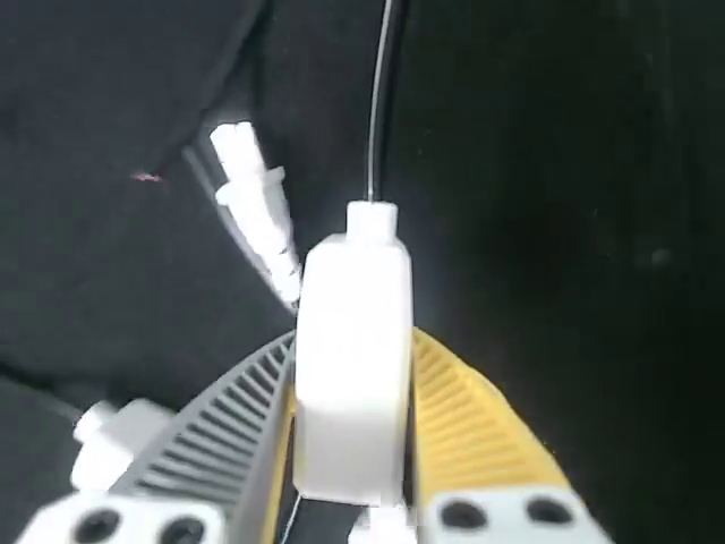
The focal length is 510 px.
Query: What's the z-distance of the spot at pixel (x=333, y=17) from the camera?
Options: 15.0 cm | 9.6 cm
Result: 15.0 cm
Query: does the spot at pixel (x=597, y=255) sit closer to the lens than the socket at (x=351, y=390) does
Options: No | Yes
Result: No
Query: Compute the depth of the spot at pixel (x=624, y=285) in camera coordinates.
Options: 15.0 cm | 9.7 cm | 36.3 cm | 23.4 cm
Result: 15.0 cm
Query: Taking the spot at pixel (x=322, y=391) as the reference, how far behind it is the spot at pixel (x=616, y=458) in depth?
Options: 3.7 cm | 5.3 cm
Result: 5.3 cm
Query: Can you estimate how far the spot at pixel (x=333, y=17) is from the socket at (x=351, y=390)?
Options: 15.9 cm | 23.7 cm | 10.7 cm
Result: 10.7 cm
